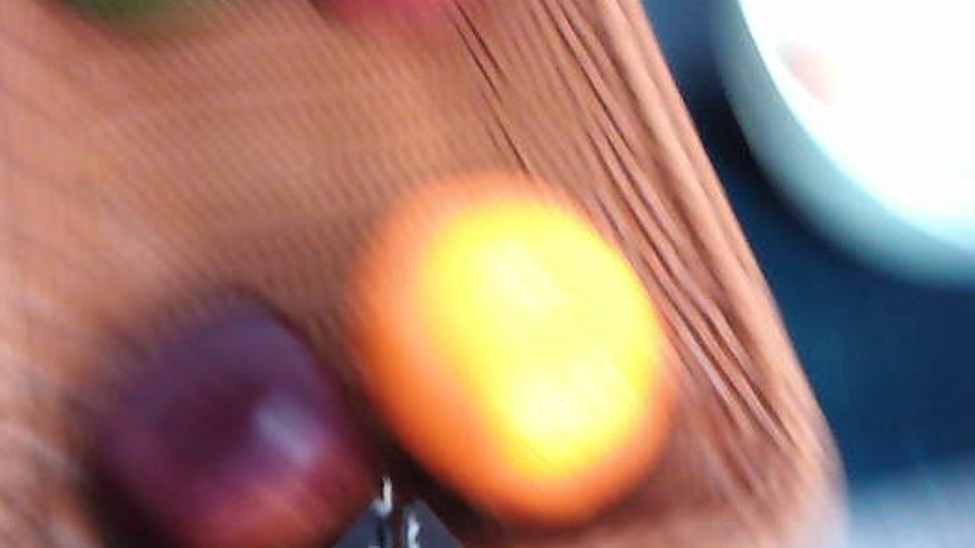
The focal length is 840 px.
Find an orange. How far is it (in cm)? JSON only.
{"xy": [506, 329], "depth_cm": 19.9}
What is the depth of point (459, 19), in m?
0.305
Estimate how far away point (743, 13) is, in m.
0.256
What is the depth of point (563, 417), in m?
0.195
